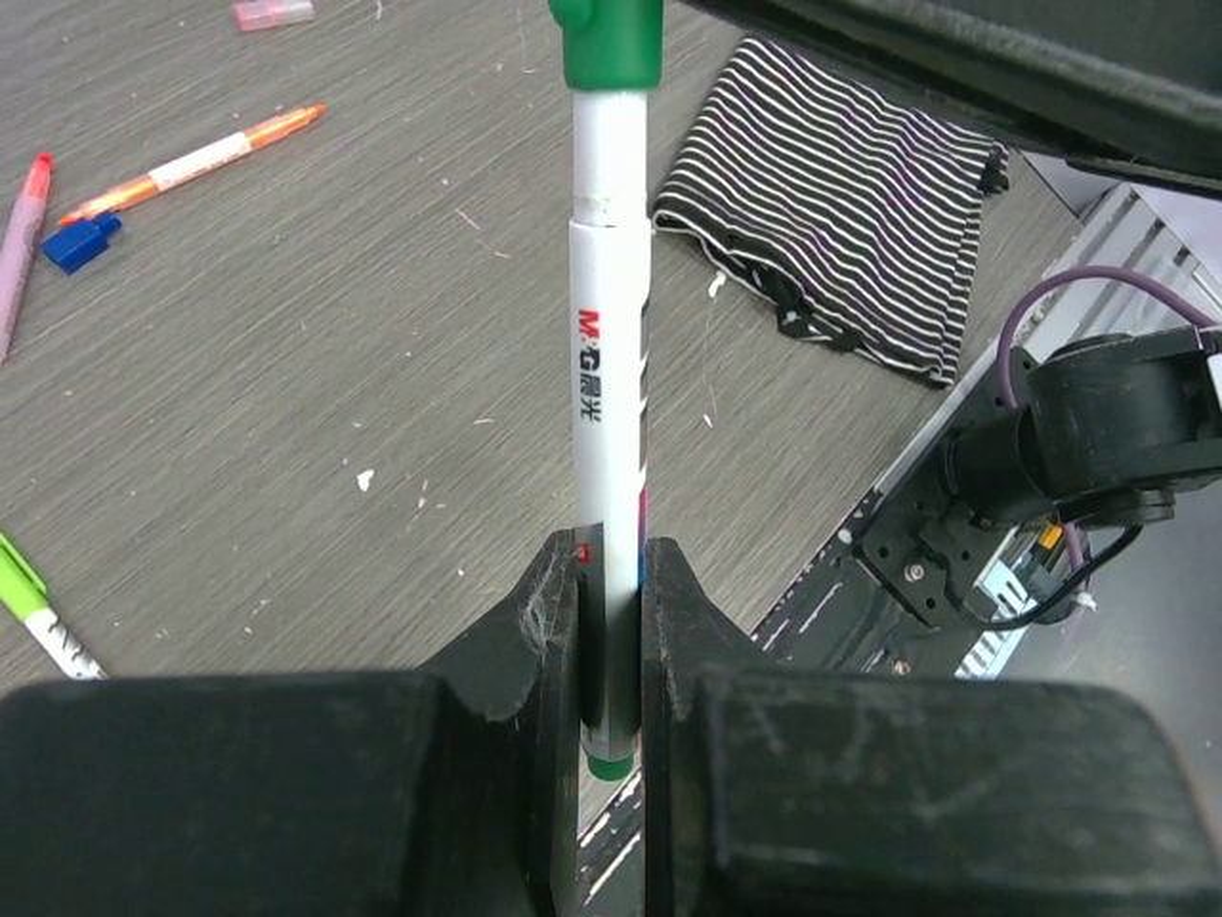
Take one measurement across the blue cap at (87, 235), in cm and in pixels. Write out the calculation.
Actual size ≈ 3.3 cm
Opposite edges: (52, 261), (114, 217)
Size in pixels = √((114 - 52)² + (261 - 217)²) = 76 px
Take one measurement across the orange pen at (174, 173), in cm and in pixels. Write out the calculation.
Actual size ≈ 13.8 cm
Opposite edges: (60, 224), (325, 106)
Size in pixels = √((325 - 60)² + (224 - 106)²) = 290 px
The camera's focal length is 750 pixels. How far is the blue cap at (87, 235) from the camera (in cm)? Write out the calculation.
Depth = focal length × actual size / size in pixels = 750 × 3.3 / 76 = 32.6 cm
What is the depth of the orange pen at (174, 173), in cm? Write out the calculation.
Depth = focal length × actual size / size in pixels = 750 × 13.8 / 290 = 35.7 cm
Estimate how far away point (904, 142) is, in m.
0.508
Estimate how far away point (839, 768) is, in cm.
3.2
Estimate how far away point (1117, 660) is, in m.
0.465
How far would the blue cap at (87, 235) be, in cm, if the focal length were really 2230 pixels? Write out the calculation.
Depth = focal length × actual size / size in pixels = 2230 × 3.3 / 76 = 96.8 cm
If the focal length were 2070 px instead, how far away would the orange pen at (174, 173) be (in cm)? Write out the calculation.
Depth = focal length × actual size / size in pixels = 2070 × 13.8 / 290 = 98.5 cm
